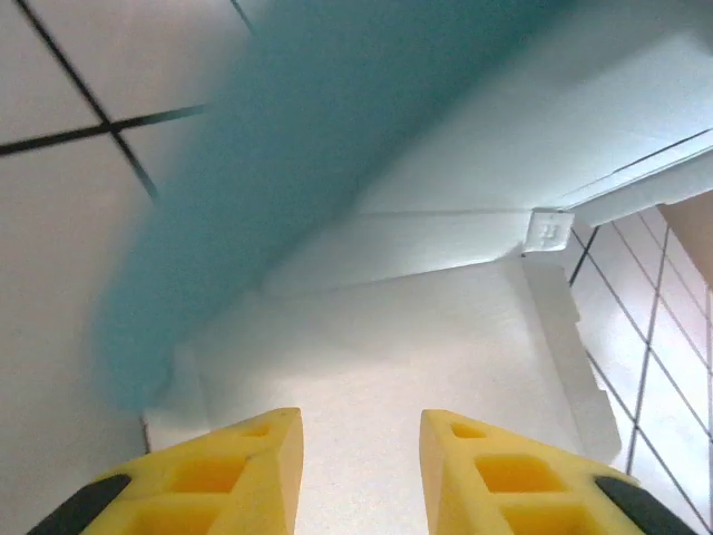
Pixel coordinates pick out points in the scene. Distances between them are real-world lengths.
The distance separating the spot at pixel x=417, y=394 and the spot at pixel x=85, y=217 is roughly 145 millimeters.
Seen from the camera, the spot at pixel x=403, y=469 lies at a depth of 174 millimeters.
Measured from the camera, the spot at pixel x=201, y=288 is 153 millimeters away.
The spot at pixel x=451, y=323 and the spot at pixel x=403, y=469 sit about 80 millimeters from each other.
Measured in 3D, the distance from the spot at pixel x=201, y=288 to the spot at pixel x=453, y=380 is 127 millimeters.
